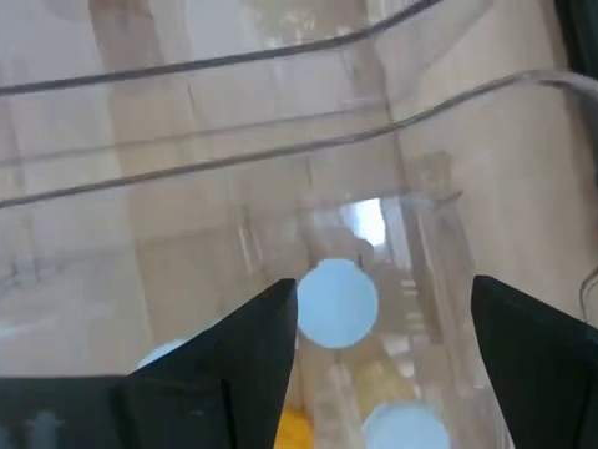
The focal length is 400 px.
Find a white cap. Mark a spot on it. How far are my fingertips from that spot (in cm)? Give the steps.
Where the fingertips would meet: pixel (375, 295), depth ≈ 10.9 cm
White cap: pixel (338, 293), depth ≈ 12.7 cm
Ahead = object depth − fingertip depth = 12.7 − 10.9 = 1.8 cm
Right of the fingertips ≈ -1.0 cm
Down from the fingertips ≈ 0.3 cm
Total distance = √(ahead² + right² + down²) = √(1.8² + (-1.0)² + 0.3²) = 2.1 cm
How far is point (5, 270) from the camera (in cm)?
18.6
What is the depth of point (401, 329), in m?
0.20
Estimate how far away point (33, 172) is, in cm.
19.0
